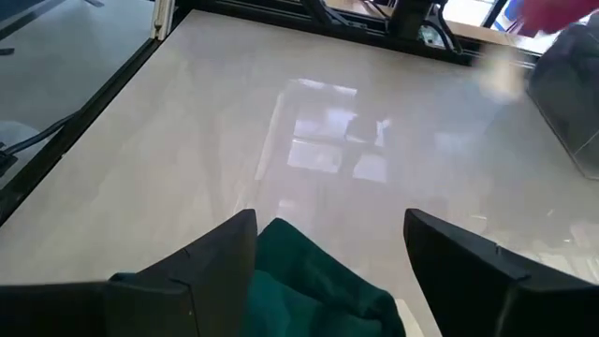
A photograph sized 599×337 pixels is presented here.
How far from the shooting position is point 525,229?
0.308m

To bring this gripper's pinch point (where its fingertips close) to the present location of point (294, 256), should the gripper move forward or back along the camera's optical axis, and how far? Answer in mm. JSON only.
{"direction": "forward", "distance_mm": 120}

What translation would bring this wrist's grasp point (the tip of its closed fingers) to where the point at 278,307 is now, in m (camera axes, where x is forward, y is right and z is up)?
(0.085, -0.028, -0.069)

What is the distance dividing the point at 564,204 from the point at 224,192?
37.2 centimetres

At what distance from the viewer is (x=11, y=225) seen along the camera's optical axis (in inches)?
9.05

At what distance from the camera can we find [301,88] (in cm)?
39.3

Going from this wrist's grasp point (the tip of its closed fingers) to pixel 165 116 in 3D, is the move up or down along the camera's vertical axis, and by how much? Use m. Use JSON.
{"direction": "up", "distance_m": 0.076}

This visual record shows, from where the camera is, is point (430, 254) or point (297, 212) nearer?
point (430, 254)

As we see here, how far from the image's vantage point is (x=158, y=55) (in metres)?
0.386

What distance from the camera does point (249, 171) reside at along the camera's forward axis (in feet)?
0.973

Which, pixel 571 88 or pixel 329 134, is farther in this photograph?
pixel 571 88

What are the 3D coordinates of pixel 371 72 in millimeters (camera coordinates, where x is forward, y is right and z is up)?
(444, 96, 142)

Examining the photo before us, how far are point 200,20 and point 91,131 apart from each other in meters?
0.254

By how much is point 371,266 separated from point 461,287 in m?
0.191

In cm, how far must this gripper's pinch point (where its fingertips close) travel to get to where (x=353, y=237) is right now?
17.0

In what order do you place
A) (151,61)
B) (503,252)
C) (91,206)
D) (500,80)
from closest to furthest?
(503,252) → (91,206) → (151,61) → (500,80)

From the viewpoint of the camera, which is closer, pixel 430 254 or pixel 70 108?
pixel 430 254

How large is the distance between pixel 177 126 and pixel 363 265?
0.229 meters

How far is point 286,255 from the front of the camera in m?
0.230

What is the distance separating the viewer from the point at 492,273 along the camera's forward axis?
0.064 m

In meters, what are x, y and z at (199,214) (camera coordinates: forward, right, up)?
(0.260, -0.090, -0.038)

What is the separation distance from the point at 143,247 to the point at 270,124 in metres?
0.178

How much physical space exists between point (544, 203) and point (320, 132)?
10.27 inches

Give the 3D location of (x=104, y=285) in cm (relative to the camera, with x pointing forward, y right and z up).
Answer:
(3.8, -2.5, -1.4)

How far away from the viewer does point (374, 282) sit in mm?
249

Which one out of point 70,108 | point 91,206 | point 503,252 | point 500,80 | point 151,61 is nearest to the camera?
point 503,252

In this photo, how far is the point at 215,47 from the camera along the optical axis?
1.373 ft
